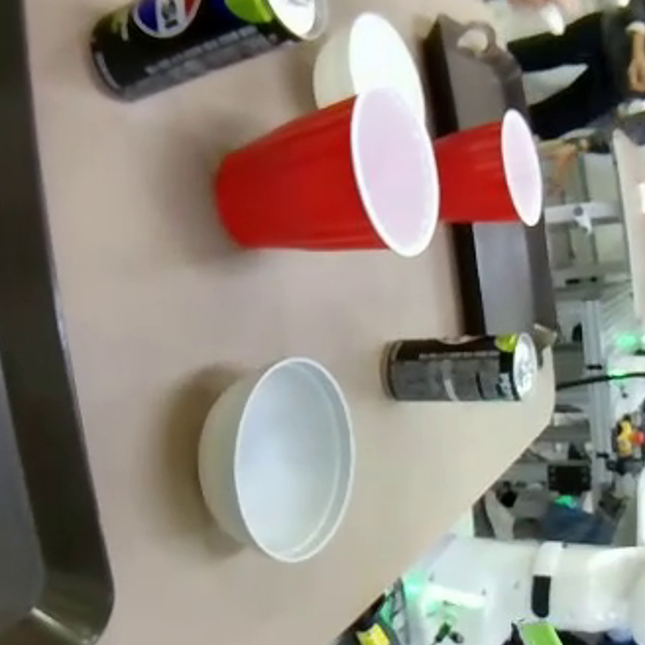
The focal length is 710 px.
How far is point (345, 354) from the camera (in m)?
0.542
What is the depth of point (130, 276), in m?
0.367
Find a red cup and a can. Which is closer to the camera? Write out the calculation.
Red cup: at (341, 177), depth ≈ 34.4 cm
Can: at (244, 4), depth ≈ 27.9 cm
Comparison: 27.9 < 34.4
Closer: can
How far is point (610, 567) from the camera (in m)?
0.840
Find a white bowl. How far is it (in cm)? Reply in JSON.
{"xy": [276, 441], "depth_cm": 45.0}
